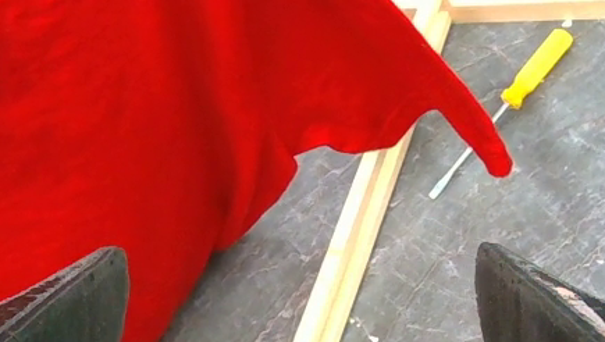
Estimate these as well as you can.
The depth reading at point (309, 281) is 0.485 metres.
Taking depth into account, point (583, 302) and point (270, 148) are 0.274 metres apart.
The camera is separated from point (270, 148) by 0.365 metres.
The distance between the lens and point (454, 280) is 0.423 metres.
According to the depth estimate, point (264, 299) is 0.501 metres from the camera.
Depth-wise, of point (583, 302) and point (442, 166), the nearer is point (583, 302).
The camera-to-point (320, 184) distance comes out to 0.527 metres.
